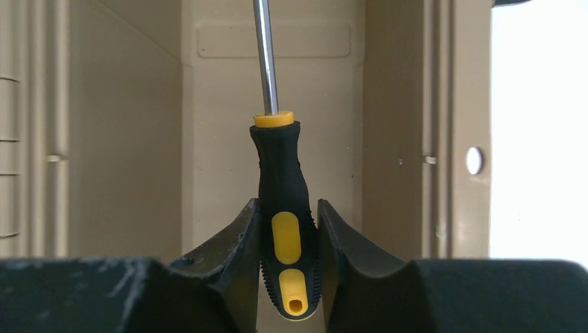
Which object lies further away from the lens, the point at 503,35 or the point at 292,277?
the point at 503,35

From this vantage point, how far off is the point at 485,101 (inches)?
5.7 inches

At what distance from the camera does the point at 486,252 appear (inches)?
5.7 inches

How far off is the point at 374,106 from whoever took this picture (inches)?
10.6 inches

How far does the point at 317,196 lie from the point of view of this shot (inches)?
12.3 inches

How far off is the point at 69,20 from whoever took this picture (inches)?
6.4 inches

